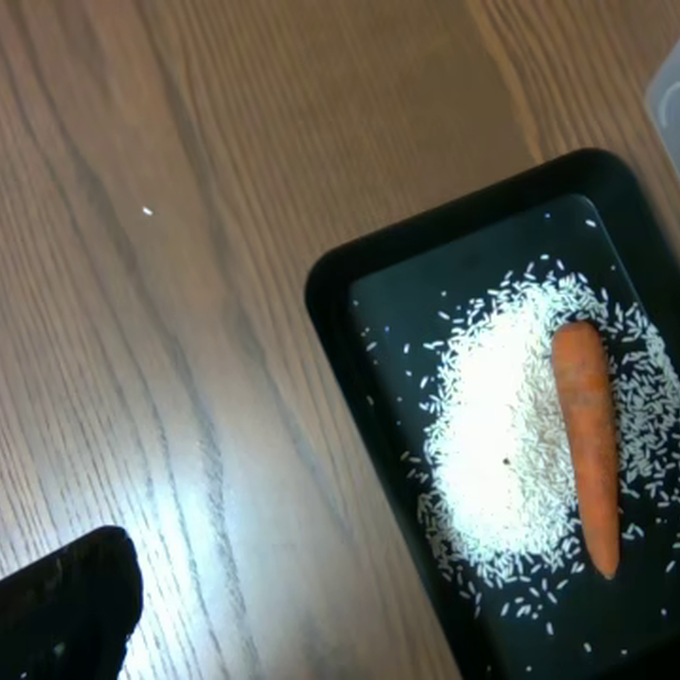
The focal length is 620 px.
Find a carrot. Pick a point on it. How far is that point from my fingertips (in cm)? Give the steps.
Where the fingertips would meet: at (417, 558), depth ~ 9.5 cm
Carrot: at (580, 361), depth ~ 32.6 cm
Ahead = object depth - fingertip depth = 32.6 - 9.5 = 23.1 cm
Right of the fingertips ~ 8.4 cm
Down from the fingertips ~ -2.3 cm
Total distance = sqrt(ahead**2 + right**2 + down**2) = sqrt(23.1**2 + 8.4**2 + (-2.3)**2) = 24.7 cm
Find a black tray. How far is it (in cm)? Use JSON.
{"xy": [425, 265], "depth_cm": 35.4}
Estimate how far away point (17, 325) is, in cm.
34.2
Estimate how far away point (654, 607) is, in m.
0.335
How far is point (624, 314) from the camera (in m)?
0.356
